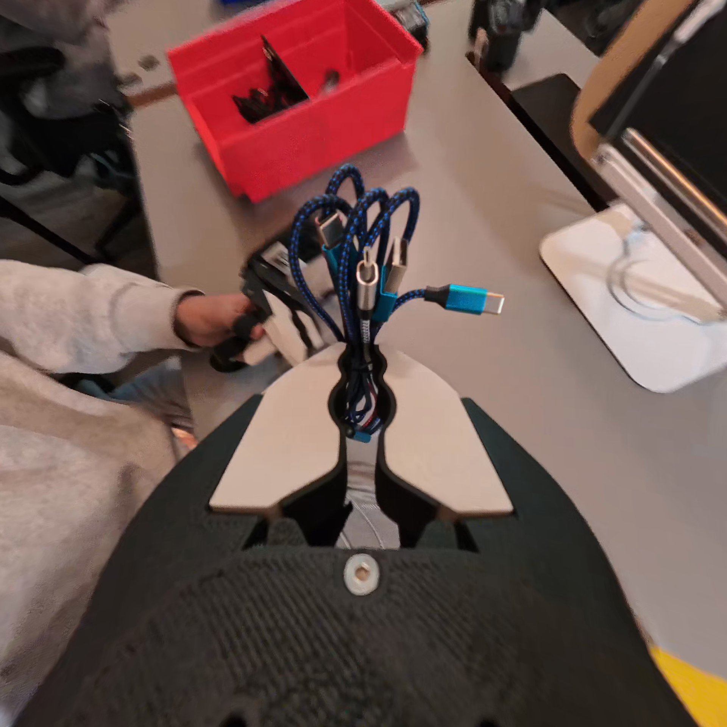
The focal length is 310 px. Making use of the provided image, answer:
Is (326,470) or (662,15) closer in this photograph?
(326,470)

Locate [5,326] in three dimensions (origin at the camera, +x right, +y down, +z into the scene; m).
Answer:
(-0.386, -0.040, 0.329)

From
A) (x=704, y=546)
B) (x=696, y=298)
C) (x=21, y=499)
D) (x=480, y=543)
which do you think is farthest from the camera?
(x=696, y=298)

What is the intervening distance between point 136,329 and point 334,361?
314mm

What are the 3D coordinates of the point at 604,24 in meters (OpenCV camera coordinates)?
(1.233, -1.731, 1.557)

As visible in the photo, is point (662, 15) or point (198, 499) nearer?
point (198, 499)

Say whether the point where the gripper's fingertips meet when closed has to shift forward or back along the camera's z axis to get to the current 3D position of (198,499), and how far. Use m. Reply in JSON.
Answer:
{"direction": "back", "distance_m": 0.080}

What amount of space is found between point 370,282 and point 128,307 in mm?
332

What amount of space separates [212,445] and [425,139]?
1.823 feet

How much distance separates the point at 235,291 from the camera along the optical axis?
1.350 feet

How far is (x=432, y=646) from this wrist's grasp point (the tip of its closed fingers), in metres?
0.113

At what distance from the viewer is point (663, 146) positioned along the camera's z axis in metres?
0.234

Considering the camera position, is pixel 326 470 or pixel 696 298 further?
pixel 696 298

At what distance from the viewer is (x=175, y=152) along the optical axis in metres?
0.502

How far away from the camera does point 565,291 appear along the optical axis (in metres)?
0.378

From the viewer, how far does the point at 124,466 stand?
348mm

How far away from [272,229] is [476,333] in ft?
1.045

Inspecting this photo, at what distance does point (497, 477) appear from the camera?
0.072 meters

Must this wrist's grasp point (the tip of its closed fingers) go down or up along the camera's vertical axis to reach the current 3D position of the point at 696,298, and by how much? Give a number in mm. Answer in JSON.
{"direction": "up", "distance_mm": 67}

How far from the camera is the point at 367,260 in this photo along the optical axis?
0.100 m

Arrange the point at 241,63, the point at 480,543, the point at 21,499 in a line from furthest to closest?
the point at 241,63 > the point at 21,499 > the point at 480,543

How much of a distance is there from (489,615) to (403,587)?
1.3cm

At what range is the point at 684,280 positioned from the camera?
0.359 meters

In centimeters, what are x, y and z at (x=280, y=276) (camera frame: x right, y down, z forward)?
(-9.6, -10.0, 35.1)

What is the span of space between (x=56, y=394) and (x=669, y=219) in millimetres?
601

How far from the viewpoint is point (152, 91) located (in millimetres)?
548

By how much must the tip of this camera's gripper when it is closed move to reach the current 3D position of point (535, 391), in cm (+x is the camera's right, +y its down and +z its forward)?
(19.4, 3.9, 19.8)
